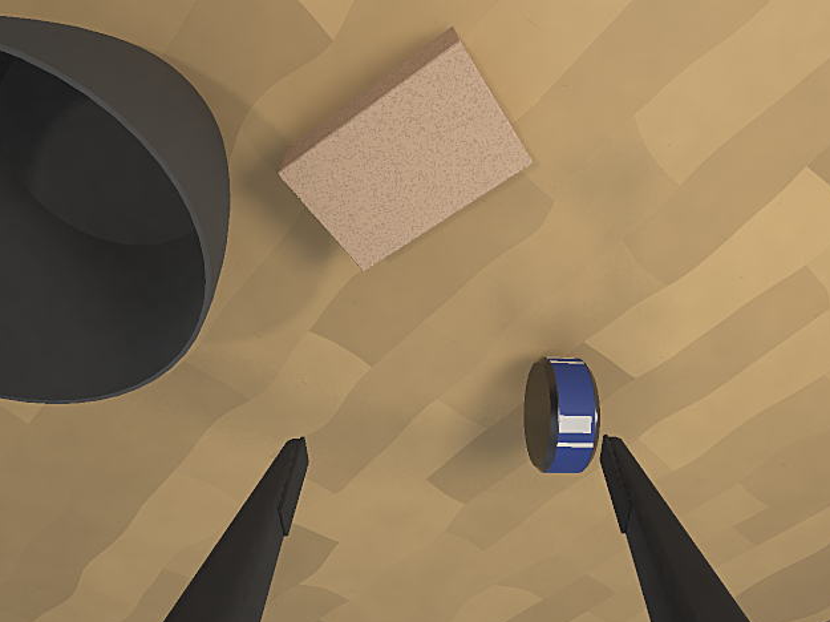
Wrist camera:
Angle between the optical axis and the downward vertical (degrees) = 33
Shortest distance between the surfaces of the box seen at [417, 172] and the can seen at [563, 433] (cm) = 14.0
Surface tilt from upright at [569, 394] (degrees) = 28
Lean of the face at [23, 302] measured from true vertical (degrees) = 10
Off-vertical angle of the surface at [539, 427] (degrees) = 0
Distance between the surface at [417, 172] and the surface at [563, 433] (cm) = 19.9
